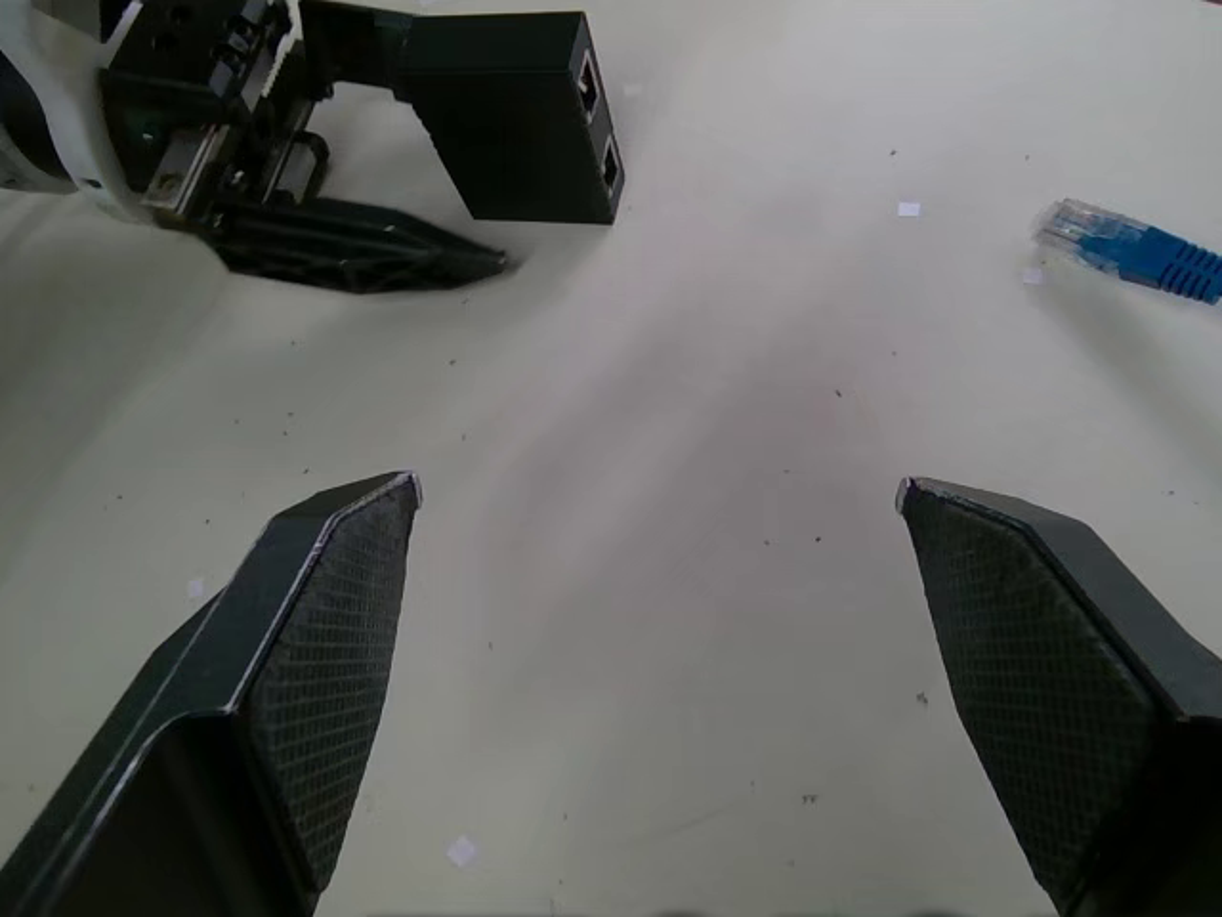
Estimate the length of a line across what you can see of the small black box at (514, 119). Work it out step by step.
Real span ≈ 4.7 cm
Edge pixels: (422, 122), (610, 117)
Apparent span = √((610 − 422)² + (122 − 117)²) = 188 px
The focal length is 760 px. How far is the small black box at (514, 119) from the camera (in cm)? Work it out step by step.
Distance = focal length × real span / apparent span = 760 × 4.7 / 188 = 19.0 cm
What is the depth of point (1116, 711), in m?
0.061
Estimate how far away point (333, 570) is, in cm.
7.3
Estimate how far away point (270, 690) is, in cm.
6.1
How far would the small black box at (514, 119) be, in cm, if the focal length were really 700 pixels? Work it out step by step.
Distance = focal length × real span / apparent span = 700 × 4.7 / 188 = 17.5 cm
